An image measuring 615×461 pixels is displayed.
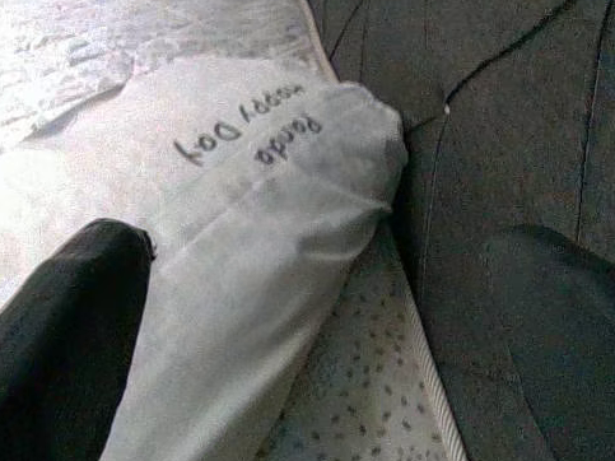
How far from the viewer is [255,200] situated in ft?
1.197

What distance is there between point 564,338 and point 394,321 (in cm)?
41.2

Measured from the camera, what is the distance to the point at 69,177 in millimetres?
348

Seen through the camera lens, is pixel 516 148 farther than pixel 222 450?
Yes

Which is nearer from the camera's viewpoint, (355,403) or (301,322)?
(301,322)

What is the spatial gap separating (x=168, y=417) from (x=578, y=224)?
0.781ft

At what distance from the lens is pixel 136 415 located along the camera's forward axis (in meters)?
0.258

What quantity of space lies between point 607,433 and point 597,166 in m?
0.233

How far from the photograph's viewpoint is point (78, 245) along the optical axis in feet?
0.274

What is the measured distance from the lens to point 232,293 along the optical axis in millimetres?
316

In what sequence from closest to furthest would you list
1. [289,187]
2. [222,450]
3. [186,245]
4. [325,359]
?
[222,450], [186,245], [289,187], [325,359]

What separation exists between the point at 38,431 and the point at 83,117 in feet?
1.409

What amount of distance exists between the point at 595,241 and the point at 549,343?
0.217m

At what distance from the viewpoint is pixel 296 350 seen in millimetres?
337

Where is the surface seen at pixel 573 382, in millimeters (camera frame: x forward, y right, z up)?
(79, 39, -22)

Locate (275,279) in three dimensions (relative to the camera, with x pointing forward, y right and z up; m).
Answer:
(0.337, -0.021, -0.032)

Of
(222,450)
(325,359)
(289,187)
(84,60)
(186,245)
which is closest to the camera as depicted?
(222,450)

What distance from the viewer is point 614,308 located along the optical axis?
0.072m

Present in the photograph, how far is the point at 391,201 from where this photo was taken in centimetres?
51.2

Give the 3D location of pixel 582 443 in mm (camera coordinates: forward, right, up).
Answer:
(78, 40, -31)

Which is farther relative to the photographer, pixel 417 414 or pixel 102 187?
pixel 417 414

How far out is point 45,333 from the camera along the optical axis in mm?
64

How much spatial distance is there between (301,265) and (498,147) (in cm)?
15.7
